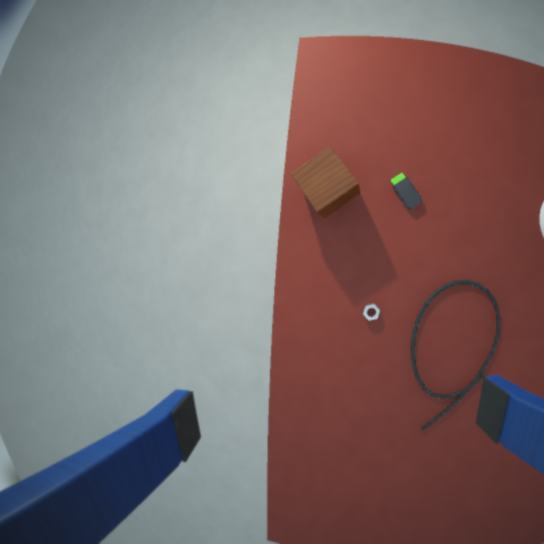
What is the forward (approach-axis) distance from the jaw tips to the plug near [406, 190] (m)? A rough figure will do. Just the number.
0.27

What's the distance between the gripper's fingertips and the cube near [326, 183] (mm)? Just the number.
279

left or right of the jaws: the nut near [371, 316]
right

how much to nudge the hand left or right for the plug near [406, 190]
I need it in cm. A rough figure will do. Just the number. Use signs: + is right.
+11

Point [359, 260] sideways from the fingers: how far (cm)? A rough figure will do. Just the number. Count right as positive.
+5

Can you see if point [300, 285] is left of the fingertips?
yes

